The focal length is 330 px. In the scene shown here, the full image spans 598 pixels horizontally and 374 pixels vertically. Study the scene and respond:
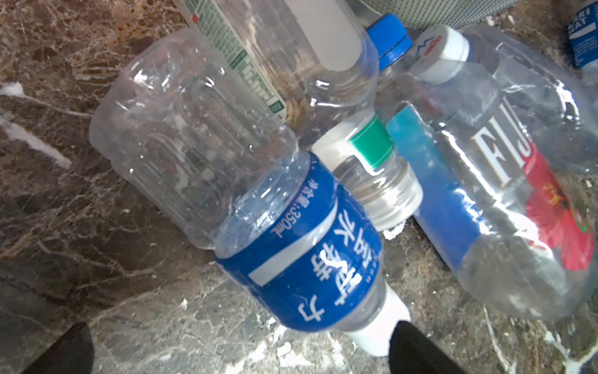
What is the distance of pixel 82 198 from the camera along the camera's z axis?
13.9 cm

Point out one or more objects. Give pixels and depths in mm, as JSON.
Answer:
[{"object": "white-labelled bottle", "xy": [266, 18], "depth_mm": 138}, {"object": "Fiji bottle", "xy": [497, 195], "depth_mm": 186}, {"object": "blue-banded bottle", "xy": [296, 260], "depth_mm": 124}]

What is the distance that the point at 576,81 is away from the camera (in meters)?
0.255

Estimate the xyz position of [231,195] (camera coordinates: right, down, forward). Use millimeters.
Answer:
(-25, 3, 118)

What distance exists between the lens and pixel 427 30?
0.229m

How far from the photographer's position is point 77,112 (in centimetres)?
13.9

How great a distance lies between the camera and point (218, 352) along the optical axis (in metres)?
0.168

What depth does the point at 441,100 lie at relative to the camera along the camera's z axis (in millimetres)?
180

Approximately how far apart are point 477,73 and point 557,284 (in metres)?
0.109

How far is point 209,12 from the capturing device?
0.138 meters

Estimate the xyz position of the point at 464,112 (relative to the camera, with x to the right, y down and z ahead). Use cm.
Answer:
(7.9, -3.6, 17.7)

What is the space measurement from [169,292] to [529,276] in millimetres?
187

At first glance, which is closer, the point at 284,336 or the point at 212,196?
the point at 212,196

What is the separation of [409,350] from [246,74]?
0.116 meters

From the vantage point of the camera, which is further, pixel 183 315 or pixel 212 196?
pixel 183 315

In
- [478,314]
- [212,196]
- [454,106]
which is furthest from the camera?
[478,314]

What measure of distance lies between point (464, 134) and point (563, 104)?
0.116 m

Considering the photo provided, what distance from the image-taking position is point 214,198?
0.116 metres
